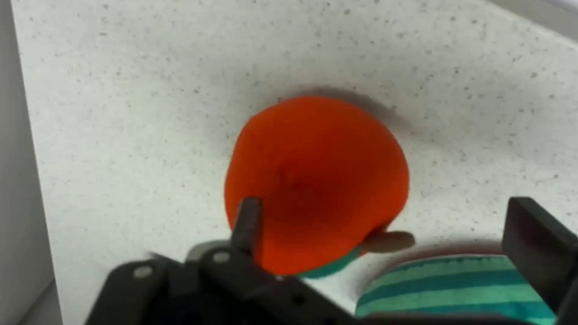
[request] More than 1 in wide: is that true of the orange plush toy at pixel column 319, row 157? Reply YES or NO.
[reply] YES
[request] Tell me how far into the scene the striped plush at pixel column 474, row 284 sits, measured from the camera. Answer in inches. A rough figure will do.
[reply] around 9 in
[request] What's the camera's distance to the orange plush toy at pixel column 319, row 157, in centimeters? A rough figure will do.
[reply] around 18 cm
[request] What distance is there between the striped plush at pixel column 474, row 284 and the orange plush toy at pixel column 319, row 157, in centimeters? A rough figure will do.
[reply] around 11 cm
